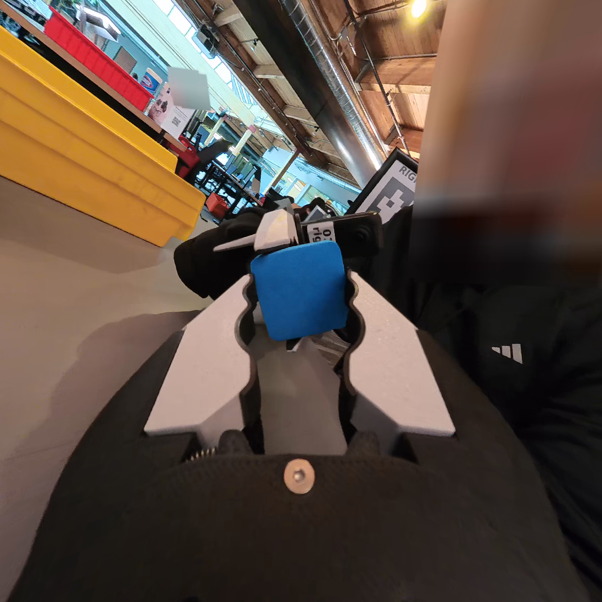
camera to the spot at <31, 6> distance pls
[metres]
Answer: 3.862 metres
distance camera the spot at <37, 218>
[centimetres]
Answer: 23.8 centimetres
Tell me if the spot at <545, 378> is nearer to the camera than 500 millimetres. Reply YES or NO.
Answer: YES
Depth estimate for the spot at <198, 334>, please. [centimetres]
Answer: 8.9 centimetres
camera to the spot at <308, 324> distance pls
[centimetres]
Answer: 13.9 centimetres
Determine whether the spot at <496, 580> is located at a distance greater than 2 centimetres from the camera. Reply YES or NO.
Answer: YES
